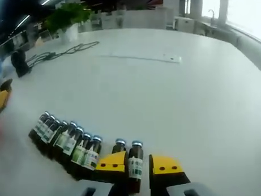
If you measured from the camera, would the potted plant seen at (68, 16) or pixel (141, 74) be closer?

Pixel (141, 74), by the look of it.

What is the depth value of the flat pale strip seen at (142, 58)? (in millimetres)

381 millimetres, roughly.

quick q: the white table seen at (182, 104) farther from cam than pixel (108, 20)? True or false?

False.

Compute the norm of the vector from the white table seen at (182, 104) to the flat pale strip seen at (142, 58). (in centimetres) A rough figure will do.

About 23 centimetres, straight-line.

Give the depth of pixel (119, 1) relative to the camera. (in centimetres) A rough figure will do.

394 centimetres, roughly.

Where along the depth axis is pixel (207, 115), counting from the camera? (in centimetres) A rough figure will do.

It's roughly 18 centimetres from the lens.

